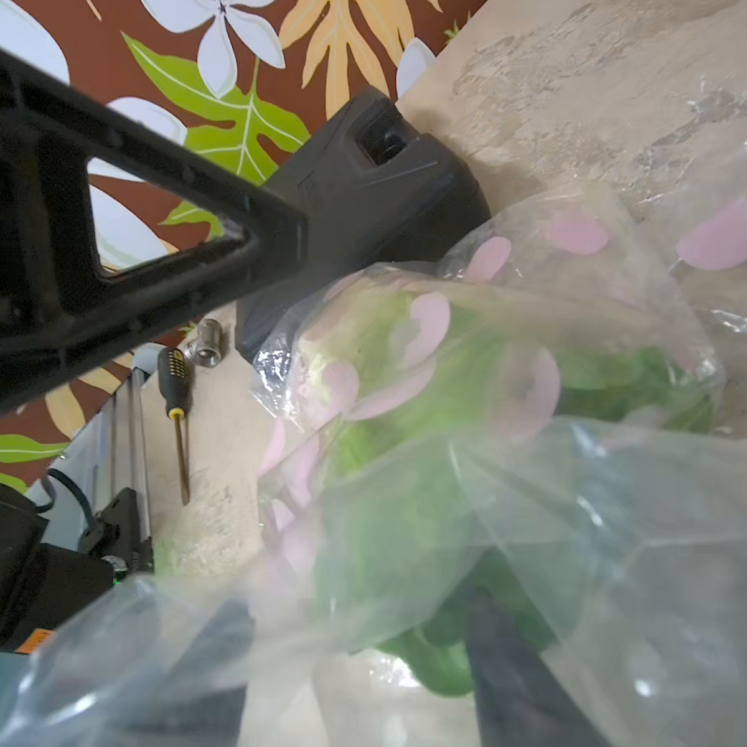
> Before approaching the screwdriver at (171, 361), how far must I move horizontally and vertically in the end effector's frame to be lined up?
Left 0.196 metres, down 0.101 metres.
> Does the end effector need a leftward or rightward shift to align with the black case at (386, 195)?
Right.
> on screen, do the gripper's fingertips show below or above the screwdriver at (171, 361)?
Below.
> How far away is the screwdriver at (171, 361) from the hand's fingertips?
0.403 metres.
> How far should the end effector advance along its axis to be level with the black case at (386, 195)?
0.225 metres.
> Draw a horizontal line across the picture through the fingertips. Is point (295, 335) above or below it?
Above.
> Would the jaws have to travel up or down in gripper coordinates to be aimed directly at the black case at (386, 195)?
Up.
